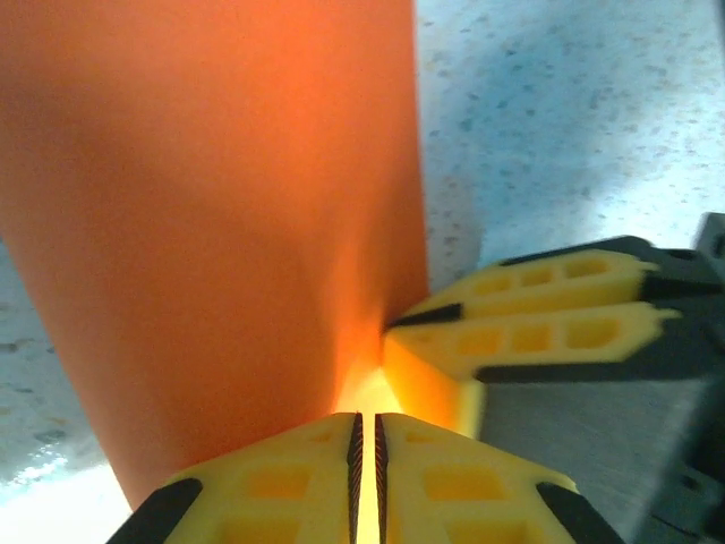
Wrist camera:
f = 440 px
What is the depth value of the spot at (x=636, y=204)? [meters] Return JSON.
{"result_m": 0.191}
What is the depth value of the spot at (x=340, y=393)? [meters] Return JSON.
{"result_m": 0.114}
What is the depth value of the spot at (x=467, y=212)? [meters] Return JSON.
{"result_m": 0.128}
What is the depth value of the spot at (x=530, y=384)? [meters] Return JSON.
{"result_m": 0.079}
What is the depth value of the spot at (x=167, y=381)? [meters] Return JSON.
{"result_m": 0.083}
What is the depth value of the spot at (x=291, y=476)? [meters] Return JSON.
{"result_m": 0.068}
